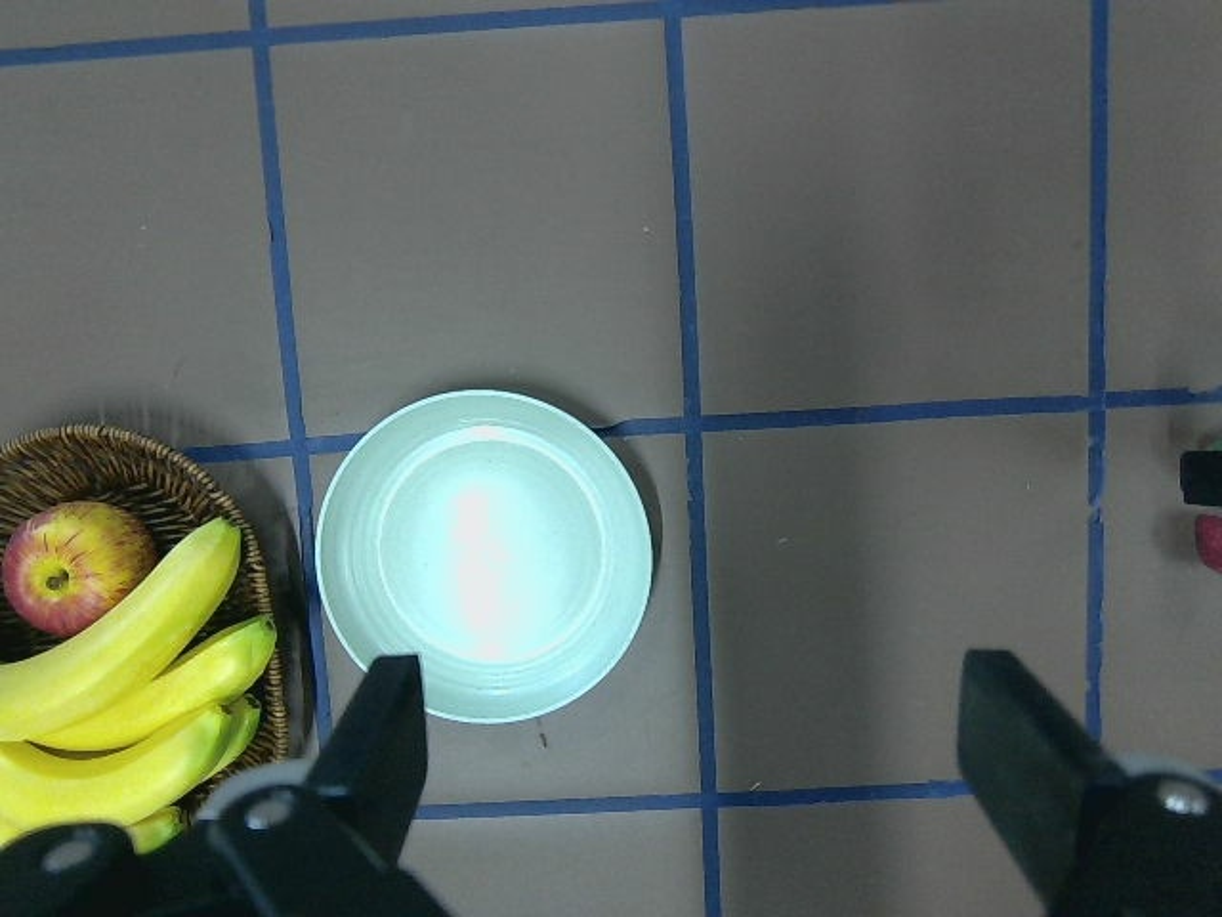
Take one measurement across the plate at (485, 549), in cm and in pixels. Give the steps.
Physical size: about 19.8 cm
Edge pixels: (342, 462), (627, 644)
Apparent size = sqrt((627 - 342)^2 + (644 - 462)^2) = 338 px
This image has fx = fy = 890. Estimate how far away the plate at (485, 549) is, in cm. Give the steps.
Distance = focal length * physical size / apparent size = 890 * 19.8 / 338 = 52.1 cm
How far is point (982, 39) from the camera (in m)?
0.505
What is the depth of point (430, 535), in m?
0.538
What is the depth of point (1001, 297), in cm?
52.2
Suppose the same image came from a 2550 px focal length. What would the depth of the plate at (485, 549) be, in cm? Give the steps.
Distance = focal length * physical size / apparent size = 2550 * 19.8 / 338 = 149.4 cm
